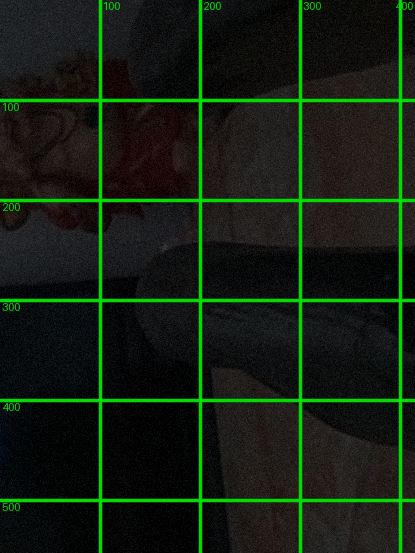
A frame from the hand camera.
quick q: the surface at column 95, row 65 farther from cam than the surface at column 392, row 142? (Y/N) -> Y
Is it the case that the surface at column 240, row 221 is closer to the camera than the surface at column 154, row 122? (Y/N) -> Y
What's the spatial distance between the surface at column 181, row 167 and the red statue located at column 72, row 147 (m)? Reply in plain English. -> It's about 0.20 m.
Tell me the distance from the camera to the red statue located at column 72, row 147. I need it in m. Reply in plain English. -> The red statue located at column 72, row 147 sits about 1.26 m away.
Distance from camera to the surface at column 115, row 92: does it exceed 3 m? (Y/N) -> N
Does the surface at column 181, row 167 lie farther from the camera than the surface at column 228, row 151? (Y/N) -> Y
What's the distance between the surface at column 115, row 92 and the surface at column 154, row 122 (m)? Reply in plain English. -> Close to 0.10 m.
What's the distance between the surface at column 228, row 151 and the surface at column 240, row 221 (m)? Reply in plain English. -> 0.08 m
